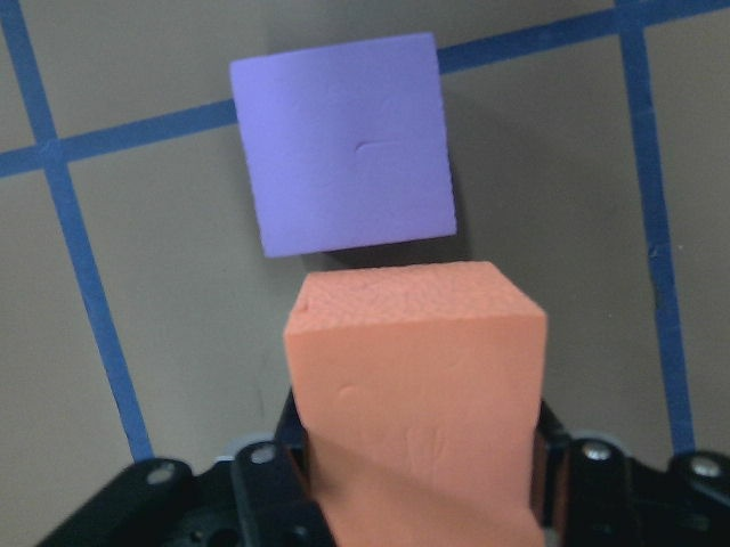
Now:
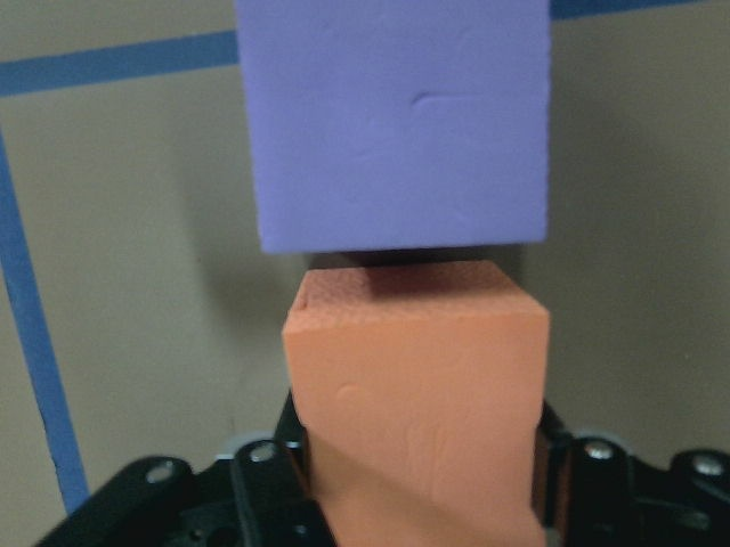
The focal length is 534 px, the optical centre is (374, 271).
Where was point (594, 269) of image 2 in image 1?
[529, 253]
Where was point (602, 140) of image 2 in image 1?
[524, 153]
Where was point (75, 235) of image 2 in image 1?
[132, 259]
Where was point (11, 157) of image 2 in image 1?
[82, 205]
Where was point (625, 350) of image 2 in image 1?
[562, 315]
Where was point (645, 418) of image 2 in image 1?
[584, 369]
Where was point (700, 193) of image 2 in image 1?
[607, 186]
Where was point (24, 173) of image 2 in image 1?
[92, 216]
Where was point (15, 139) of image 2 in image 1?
[84, 192]
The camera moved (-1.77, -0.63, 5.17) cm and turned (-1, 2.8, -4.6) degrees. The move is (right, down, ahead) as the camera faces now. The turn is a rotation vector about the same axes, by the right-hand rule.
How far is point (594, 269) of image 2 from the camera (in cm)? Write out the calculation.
In image 1: (529, 253)
Lens distortion: small
With the camera's turn undone = (529, 253) rotated by (1, -2.8, 4.6) degrees = (502, 255)
Disparity in x = 502 - 594 = -92 px
Pixels from centre = 502 - 374 = 128 px
Depth = (focal length * move right - pixels from centre * move ahead) / disparity = (534 * (-1.77) - 128 * 5.17) / (-92) = (-945.18 - 661.76) / (-92) = -1606.94 / (-92) = 17.5 cm
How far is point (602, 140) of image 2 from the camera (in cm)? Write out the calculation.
In image 1: (524, 153)
Lens distortion: small
With the camera's turn undone = (524, 153) rotated by (1, -2.8, 4.6) degrees = (506, 156)
Disparity in x = 506 - 602 = -96 px
Pixels from centre = 506 - 374 = 132 px
Depth = (focal length * move right - pixels from centre * move ahead) / disparity = (534 * (-1.77) - 132 * 5.17) / (-96) = (-945.18 - 682.44) / (-96) = -1627.62 / (-96) = 17.0 cm
